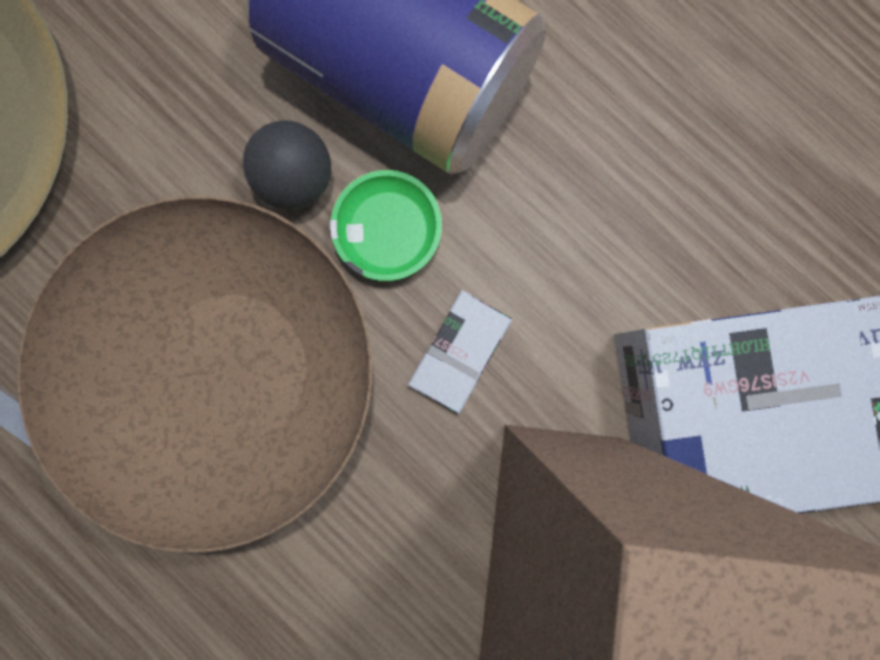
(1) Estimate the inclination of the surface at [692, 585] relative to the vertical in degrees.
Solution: 90 degrees.
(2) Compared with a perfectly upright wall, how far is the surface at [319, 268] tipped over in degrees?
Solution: 33 degrees.
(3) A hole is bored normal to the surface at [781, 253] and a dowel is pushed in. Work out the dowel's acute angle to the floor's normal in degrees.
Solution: 0 degrees.
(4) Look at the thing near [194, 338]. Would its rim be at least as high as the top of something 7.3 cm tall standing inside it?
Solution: Nope.
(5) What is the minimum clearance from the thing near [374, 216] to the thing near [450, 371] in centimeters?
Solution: 2.1 cm.
